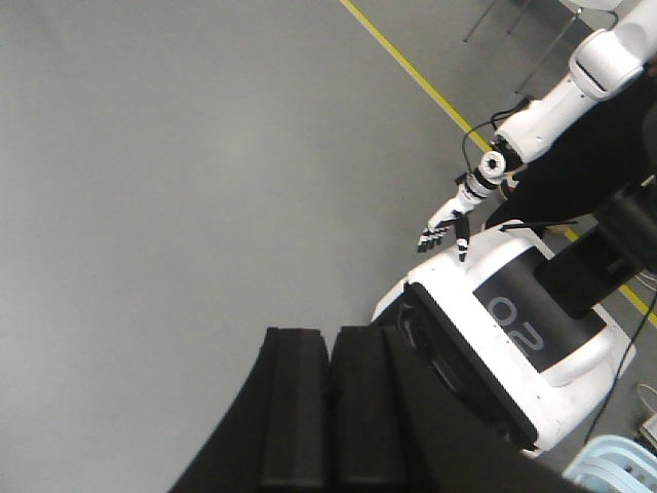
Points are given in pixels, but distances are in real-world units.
Q1. What's the as-the-crow-flies distance from point (430, 350) to point (159, 353)?
A1. approx. 62 cm

Q2. Say the depth of point (282, 298).
A2. approx. 134 cm

Q3. Give the depth of point (233, 35) relative to the camera.
A3. approx. 205 cm

Q4. depth from camera for point (159, 353)
A4. approx. 112 cm

Q5. Checking: how far is point (430, 350) from my camera right now?
A5. approx. 120 cm

Q6. Point (408, 81) vs point (69, 384): how much deeper into the scene is the first?
A6. approx. 134 cm

